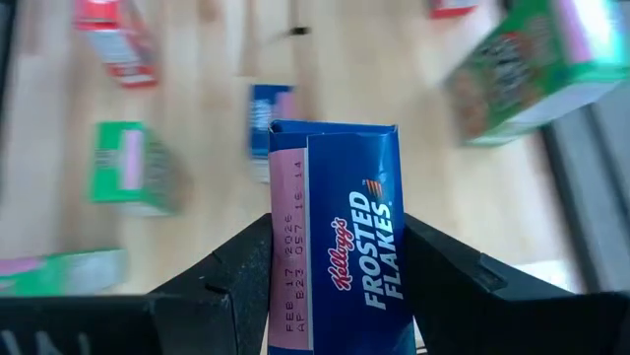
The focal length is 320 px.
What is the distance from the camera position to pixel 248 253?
76 millimetres

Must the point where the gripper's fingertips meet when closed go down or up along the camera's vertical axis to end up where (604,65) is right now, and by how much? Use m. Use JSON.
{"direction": "up", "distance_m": 0.079}

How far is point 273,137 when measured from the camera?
0.315 feet

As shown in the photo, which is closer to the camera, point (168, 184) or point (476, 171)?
point (476, 171)

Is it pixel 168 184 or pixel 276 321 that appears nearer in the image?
pixel 276 321

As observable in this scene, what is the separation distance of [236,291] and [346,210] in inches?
1.47

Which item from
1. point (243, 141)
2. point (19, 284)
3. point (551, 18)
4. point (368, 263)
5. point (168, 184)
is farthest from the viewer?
point (243, 141)

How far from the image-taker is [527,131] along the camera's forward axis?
25.7 centimetres

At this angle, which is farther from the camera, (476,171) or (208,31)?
(208,31)

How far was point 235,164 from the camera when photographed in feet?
1.359

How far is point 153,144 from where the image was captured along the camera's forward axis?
1.064 ft

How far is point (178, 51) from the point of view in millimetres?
447

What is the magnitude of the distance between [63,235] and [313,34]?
361mm

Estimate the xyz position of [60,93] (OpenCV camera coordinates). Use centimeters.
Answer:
(-32.5, -10.7, 41.6)

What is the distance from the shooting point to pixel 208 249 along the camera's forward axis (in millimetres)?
385

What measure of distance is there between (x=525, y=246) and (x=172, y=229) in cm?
36.6

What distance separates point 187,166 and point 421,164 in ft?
0.925

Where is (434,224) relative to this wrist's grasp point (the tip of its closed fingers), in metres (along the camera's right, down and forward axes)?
(0.092, 0.022, 0.160)

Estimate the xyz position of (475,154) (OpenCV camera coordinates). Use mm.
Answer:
(147, -20, 289)

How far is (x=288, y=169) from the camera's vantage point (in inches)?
3.63

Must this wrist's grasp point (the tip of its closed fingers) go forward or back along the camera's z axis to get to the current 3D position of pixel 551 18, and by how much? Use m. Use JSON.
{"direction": "forward", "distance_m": 0.079}

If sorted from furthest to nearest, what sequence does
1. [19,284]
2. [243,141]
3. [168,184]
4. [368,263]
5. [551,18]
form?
[243,141], [168,184], [19,284], [551,18], [368,263]

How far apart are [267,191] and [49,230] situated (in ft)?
0.836

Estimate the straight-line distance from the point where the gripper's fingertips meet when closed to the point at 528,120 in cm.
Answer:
19.9

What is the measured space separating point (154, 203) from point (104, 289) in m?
0.132

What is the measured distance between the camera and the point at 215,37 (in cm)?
45.8

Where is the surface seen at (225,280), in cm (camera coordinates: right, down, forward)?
(-1.7, 2.1, 6.4)
